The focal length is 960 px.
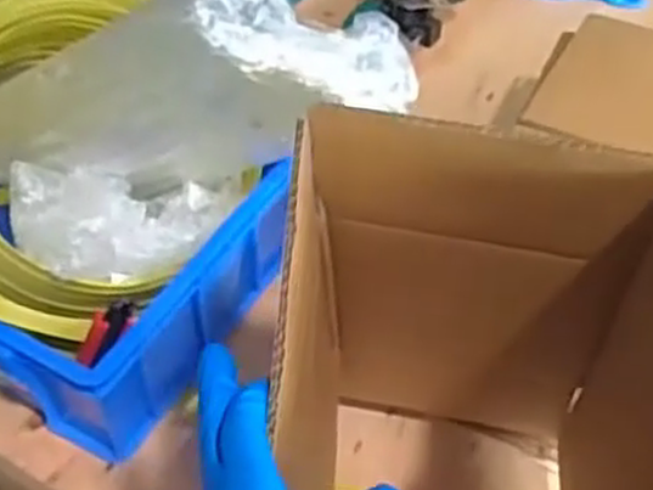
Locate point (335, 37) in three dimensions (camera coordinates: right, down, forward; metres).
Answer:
(0.006, -0.139, 0.660)

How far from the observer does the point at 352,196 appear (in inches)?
21.22

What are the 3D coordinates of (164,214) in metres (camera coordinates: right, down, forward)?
(-0.133, -0.024, 0.801)

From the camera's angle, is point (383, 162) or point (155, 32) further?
point (155, 32)

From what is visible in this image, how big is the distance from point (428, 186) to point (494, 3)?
724 mm

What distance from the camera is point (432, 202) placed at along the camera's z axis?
529 millimetres

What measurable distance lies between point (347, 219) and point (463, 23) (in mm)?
659

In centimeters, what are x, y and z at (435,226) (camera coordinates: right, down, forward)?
(6.2, -1.0, 54.6)

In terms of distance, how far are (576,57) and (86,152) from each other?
438 mm

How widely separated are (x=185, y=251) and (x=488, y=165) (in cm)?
31.8

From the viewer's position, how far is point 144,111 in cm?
66.1

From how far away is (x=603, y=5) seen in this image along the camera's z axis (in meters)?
1.162

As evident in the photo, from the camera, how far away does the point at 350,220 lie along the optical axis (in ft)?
1.824

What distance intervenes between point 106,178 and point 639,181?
440 mm

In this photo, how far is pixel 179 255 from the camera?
73.8 centimetres

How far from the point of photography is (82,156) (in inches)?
28.39

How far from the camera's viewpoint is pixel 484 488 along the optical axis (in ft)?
2.426

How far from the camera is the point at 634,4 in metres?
1.156

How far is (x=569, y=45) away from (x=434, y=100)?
7.66 inches
